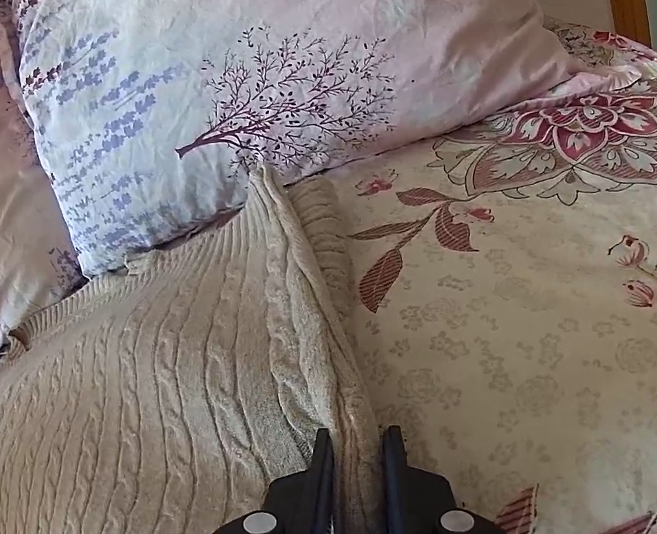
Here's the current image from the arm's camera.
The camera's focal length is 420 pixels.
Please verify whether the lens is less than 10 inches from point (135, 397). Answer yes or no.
Yes.

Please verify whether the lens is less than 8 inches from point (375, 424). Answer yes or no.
Yes.

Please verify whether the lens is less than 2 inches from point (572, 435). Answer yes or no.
No.

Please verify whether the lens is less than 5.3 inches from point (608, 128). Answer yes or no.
No.

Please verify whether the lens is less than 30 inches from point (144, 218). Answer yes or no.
Yes.

